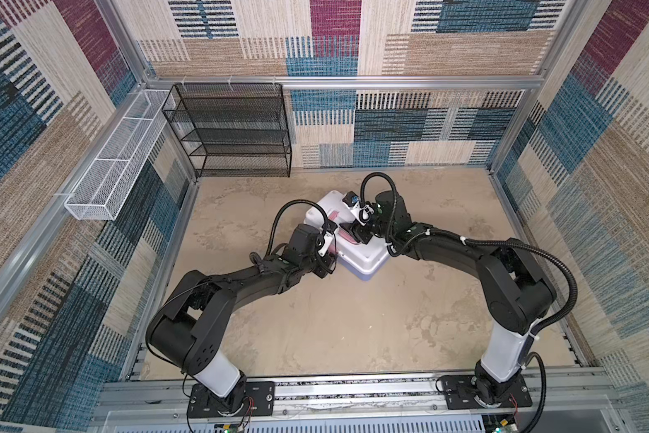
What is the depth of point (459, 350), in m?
0.819
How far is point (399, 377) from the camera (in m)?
0.801
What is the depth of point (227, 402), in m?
0.648
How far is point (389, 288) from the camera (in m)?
0.938
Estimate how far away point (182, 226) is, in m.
1.113
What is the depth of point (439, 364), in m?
0.799
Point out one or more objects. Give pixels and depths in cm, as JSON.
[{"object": "aluminium front rail", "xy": [144, 401], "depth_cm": 75.7}, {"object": "black wire shelf rack", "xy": [227, 130], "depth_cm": 112.9}]
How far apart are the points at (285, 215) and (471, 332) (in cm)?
59.1
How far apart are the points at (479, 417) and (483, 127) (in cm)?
89.3
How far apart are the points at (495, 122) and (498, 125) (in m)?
0.022
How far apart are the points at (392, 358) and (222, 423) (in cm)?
43.1
